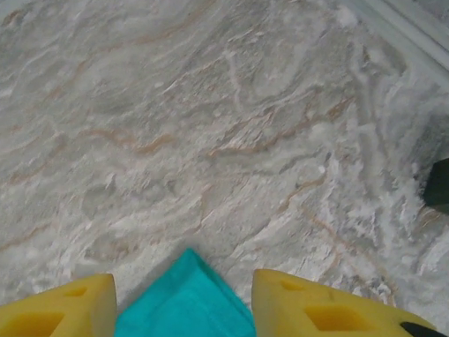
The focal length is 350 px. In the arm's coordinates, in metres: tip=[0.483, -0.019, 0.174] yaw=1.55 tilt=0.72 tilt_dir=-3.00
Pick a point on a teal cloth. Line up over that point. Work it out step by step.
Teal cloth: pixel (188, 323)
Spot straight below the gripper: (213, 265)
Offset right in the picture ~ -0.018 m
Offset up in the picture ~ -0.037 m
Picture right, in the arm's axes = (cos(yaw), sin(yaw)) = (cos(1.55), sin(1.55)) = (0.021, 1.000)
Picture up, in the arm's axes = (-sin(yaw), cos(yaw)) = (-1.000, 0.021)
Move = offset right * picture right + offset up * picture up = -0.018 * (0.021, 1.000) + (-0.037) * (-1.000, 0.021) = (0.037, -0.019) m
Goal = tip + move = (0.483, -0.019) + (0.037, -0.019) = (0.520, -0.038) m
Length of the move = sqrt(0.037**2 + (-0.019)**2) = 0.042 m
Lined up to begin with (within 0.02 m)? 0.042 >= 0.02, so no
